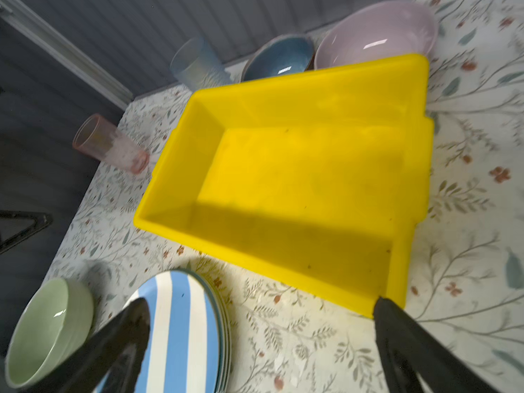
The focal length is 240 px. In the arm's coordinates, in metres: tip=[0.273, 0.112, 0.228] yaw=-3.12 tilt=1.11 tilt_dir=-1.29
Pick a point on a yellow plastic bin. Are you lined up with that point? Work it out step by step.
Yellow plastic bin: pixel (288, 185)
Spot straight below the gripper: (353, 329)
Offset right in the picture ~ -0.057 m
Offset up in the picture ~ 0.180 m
Picture right, in the arm's axes = (cos(yaw), sin(yaw)) = (cos(-3.12), sin(-3.12)) = (-1.000, -0.022)
Picture up, in the arm's axes = (-sin(yaw), cos(yaw)) = (0.022, -1.000)
Move = offset right * picture right + offset up * picture up = -0.057 * (-1.000, -0.022) + 0.180 * (0.022, -1.000) = (0.061, -0.179) m
New position = tip + move = (0.273, 0.112) + (0.061, -0.179) = (0.334, -0.067) m
Distance to move = sqrt(0.061**2 + (-0.179)**2) = 0.189 m
Lined up (within 0.02 m)? 0.189 >= 0.02, so no
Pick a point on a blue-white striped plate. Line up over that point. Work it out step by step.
Blue-white striped plate: pixel (180, 365)
Spot straight below the gripper: (353, 329)
Offset right in the picture ~ -0.208 m
Offset up in the picture ~ -0.032 m
Picture right, in the arm's axes = (cos(yaw), sin(yaw)) = (cos(-3.12), sin(-3.12)) = (-1.000, -0.022)
Picture up, in the arm's axes = (-sin(yaw), cos(yaw)) = (0.022, -1.000)
Move = offset right * picture right + offset up * picture up = -0.208 * (-1.000, -0.022) + (-0.032) * (0.022, -1.000) = (0.207, 0.037) m
New position = tip + move = (0.273, 0.112) + (0.207, 0.037) = (0.480, 0.149) m
Distance to move = sqrt(0.207**2 + 0.037**2) = 0.210 m
Lined up already (within 0.02 m)? 0.210 >= 0.02, so no
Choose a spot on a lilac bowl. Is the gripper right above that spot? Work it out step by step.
Lilac bowl: pixel (394, 27)
Spot straight below the gripper: (353, 329)
Offset right in the picture ~ 0.146 m
Offset up in the picture ~ 0.366 m
Picture right, in the arm's axes = (cos(yaw), sin(yaw)) = (cos(-3.12), sin(-3.12)) = (-1.000, -0.022)
Picture up, in the arm's axes = (-sin(yaw), cos(yaw)) = (0.022, -1.000)
Move = offset right * picture right + offset up * picture up = 0.146 * (-1.000, -0.022) + 0.366 * (0.022, -1.000) = (-0.138, -0.369) m
New position = tip + move = (0.273, 0.112) + (-0.138, -0.369) = (0.135, -0.257) m
Distance to move = sqrt((-0.138)**2 + (-0.369)**2) = 0.394 m
Lined up (within 0.02 m)? 0.394 >= 0.02, so no
